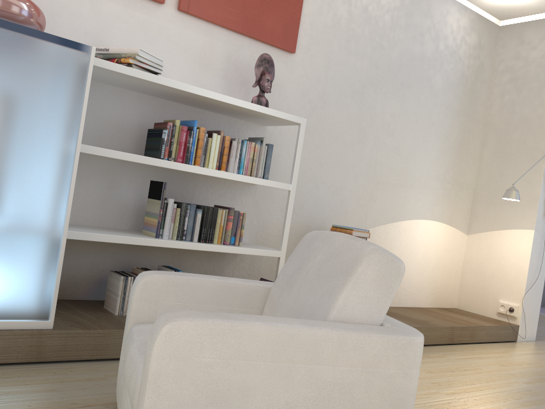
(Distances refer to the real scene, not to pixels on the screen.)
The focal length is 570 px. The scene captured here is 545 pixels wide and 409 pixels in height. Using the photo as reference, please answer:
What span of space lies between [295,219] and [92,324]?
1.99m

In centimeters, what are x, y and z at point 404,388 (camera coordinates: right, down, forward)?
(42, 59, 182)

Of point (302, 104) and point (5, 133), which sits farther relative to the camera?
point (302, 104)

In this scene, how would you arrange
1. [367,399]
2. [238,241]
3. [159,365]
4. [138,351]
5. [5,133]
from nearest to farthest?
[159,365] < [367,399] < [138,351] < [5,133] < [238,241]

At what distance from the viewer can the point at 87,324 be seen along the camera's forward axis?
9.70 ft

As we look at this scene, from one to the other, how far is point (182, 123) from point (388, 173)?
2.28 metres

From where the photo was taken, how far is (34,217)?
105 inches

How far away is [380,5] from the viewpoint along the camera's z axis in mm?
4892

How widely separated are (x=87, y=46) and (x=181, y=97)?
884 millimetres

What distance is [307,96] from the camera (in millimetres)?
4496

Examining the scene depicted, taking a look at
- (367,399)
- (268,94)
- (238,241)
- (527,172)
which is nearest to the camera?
(367,399)

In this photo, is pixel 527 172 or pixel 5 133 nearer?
pixel 5 133

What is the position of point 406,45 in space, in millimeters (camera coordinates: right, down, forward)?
(1217, -1440, 5145)

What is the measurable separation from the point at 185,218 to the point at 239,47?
4.53 feet

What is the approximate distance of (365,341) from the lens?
1.76 m

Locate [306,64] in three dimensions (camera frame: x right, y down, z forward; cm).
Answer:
(27, -110, 446)

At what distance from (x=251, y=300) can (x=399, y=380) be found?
0.83m

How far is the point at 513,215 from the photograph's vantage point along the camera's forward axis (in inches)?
221

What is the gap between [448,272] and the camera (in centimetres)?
585

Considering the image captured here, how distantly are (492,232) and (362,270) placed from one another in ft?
14.2

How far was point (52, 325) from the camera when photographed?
276cm

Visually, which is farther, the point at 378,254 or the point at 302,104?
the point at 302,104

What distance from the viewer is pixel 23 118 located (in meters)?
2.60
